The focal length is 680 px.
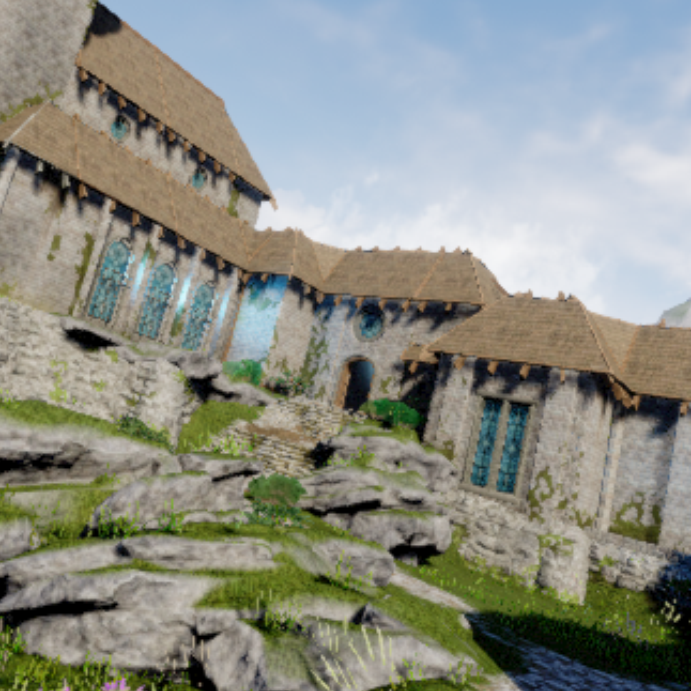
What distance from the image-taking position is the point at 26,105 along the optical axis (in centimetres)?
2793

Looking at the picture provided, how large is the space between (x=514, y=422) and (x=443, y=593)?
11.2 m

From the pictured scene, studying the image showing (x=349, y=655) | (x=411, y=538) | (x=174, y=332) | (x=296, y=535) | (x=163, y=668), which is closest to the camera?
(x=349, y=655)

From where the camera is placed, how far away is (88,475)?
643 inches

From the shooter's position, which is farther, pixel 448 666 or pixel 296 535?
pixel 296 535

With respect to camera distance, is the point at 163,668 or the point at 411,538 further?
the point at 411,538

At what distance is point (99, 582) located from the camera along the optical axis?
11.2 meters

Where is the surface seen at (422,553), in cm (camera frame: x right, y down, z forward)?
(217, 640, 2276)

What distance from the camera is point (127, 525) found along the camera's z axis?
13.2m

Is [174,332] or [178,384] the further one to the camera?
[174,332]

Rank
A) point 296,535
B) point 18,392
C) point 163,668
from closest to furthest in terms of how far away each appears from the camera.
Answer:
point 163,668 → point 296,535 → point 18,392

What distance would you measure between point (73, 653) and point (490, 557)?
18.3 meters

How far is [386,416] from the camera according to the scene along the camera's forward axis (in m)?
30.7

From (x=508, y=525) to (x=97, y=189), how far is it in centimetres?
2088

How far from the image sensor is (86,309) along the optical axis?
28.4m

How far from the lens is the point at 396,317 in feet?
115

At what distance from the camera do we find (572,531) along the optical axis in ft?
85.0

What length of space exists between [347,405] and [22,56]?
2564 cm

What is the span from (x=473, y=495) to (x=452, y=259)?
12.7 m

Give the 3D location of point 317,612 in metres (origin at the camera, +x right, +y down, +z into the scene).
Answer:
(-0.56, 4.39, 11.78)

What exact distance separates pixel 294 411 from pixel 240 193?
50.9ft

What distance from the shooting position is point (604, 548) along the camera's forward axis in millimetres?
26402

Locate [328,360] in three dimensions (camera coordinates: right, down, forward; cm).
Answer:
(-114, 69, 3630)
